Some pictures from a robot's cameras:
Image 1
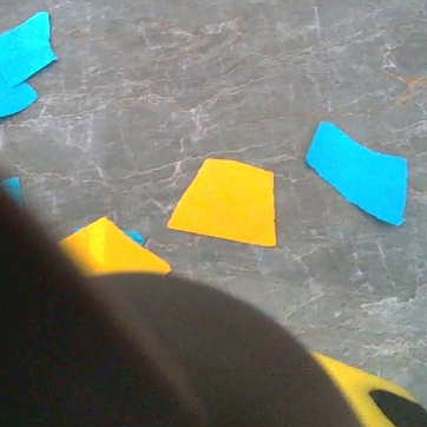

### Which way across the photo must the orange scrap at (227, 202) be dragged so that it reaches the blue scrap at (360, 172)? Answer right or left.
Right.

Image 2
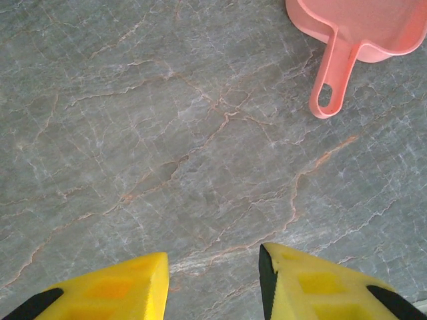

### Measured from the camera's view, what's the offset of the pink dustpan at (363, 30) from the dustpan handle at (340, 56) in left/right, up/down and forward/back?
Right 38 mm, up 38 mm, forward 28 mm.

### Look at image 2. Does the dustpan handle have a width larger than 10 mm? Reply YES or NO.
YES.

